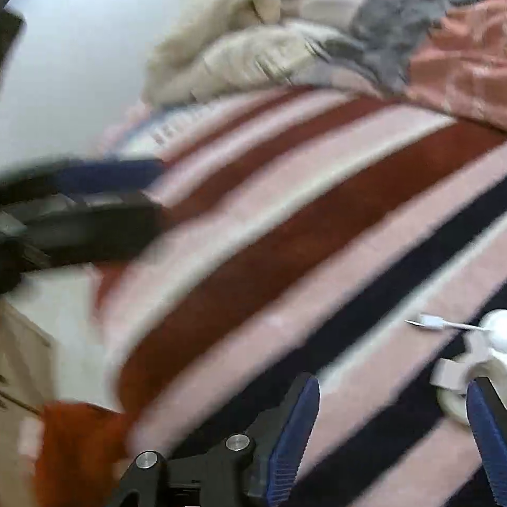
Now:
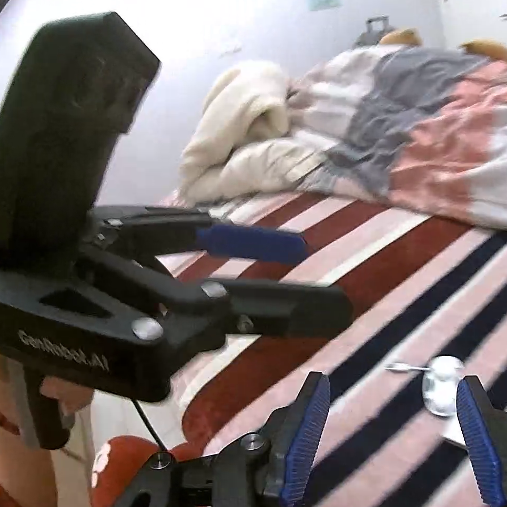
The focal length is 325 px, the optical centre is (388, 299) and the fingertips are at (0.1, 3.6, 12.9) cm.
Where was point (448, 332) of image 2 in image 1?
[503, 270]
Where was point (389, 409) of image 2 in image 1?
[415, 393]
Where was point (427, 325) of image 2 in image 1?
[469, 259]
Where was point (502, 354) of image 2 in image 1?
out of view
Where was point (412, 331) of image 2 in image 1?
[445, 266]
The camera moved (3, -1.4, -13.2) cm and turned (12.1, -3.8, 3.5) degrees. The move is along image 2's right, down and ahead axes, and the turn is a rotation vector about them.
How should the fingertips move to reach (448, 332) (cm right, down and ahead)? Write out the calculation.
Match in image 1: (503, 270)
Lens distortion: small
Corrected for the turn = (503, 270) rotated by (-12.1, 3.8, -3.5) degrees = (528, 331)
Shift in x = 528 - 448 = 80 px
Pixels from centre = 528 - 388 = 140 px
Depth = (focal length * move right - pixels from centre * move ahead) / shift = (325 * 3 - 140 * (-13.2)) / 80 = (975 - (-1848)) / 80 = 2823 / 80 = 35.3 cm
Right of the camera = (x - centre x) * depth / focal length = (448 - 388) * 35.3 / 325 = 6.5 cm
Down from the camera = (y - centre y) * depth / focal length = (332 - 299) * 35.3 / 325 = 3.6 cm
Offset = (right, down, depth) - fingertips = (6.5, 3.6, 35.3) - (0.1, 3.6, 12.9) = (6.4, 0.0, 22.4) cm
Between the fingers? no
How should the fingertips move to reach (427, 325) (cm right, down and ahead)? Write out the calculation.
Match in image 1: (469, 259)
Lens distortion: small
Corrected for the turn = (469, 259) rotated by (-12.1, 3.8, -3.5) degrees = (491, 322)
Shift in x = 491 - 427 = 64 px
Pixels from centre = 491 - 388 = 103 px
Depth = (focal length * move right - pixels from centre * move ahead) / shift = (325 * 3 - 103 * (-13.2)) / 64 = (975 - (-1359.6)) / 64 = 2334.6 / 64 = 36.5 cm
Right of the camera = (x - centre x) * depth / focal length = (427 - 388) * 36.5 / 325 = 4.4 cm
Down from the camera = (y - centre y) * depth / focal length = (325 - 299) * 36.5 / 325 = 2.9 cm
Offset = (right, down, depth) - fingertips = (4.4, 2.9, 36.5) - (0.1, 3.6, 12.9) = (4.3, -0.7, 23.6) cm
Between the fingers? no
